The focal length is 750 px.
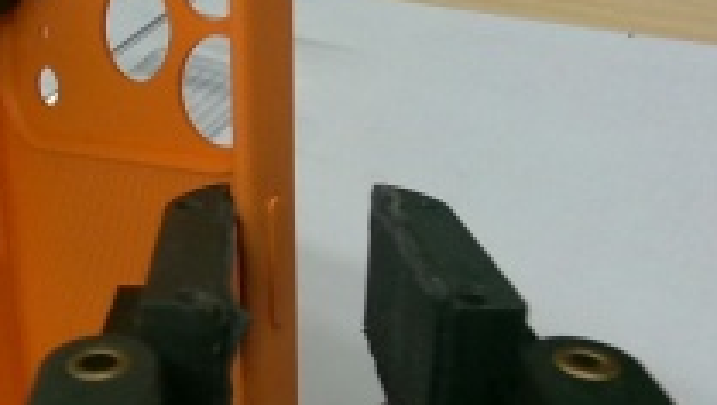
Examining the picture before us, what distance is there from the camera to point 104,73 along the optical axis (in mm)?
121

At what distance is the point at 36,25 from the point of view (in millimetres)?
127

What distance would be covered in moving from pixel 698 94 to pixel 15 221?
297 millimetres

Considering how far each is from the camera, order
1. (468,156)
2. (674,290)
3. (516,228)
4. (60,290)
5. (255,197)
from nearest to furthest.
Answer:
(255,197) → (60,290) → (674,290) → (516,228) → (468,156)

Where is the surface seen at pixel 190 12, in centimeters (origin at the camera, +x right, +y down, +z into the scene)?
(-2.5, -2.9, 11.0)

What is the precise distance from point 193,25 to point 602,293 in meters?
0.20

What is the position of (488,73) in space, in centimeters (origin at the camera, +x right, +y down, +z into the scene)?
(6.1, -6.2, 37.5)

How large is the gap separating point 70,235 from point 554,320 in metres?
0.18

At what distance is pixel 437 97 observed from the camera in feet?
1.20

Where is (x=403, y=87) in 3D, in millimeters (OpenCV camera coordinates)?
(21, -57, 377)

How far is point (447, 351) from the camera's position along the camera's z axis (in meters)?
0.07

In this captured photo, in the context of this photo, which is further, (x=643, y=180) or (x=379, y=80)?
(x=379, y=80)

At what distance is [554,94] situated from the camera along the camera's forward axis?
14.01 inches

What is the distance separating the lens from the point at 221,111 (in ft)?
1.25

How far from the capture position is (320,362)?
0.26 m

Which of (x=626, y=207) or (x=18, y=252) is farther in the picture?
(x=626, y=207)

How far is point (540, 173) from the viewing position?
31.9cm

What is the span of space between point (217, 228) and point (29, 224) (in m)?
0.07

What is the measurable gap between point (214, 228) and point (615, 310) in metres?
0.20

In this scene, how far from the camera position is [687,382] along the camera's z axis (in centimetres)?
24.3

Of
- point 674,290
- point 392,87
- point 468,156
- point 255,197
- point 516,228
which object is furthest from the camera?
point 392,87

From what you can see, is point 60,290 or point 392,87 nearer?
point 60,290

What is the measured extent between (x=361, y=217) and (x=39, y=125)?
7.56 inches
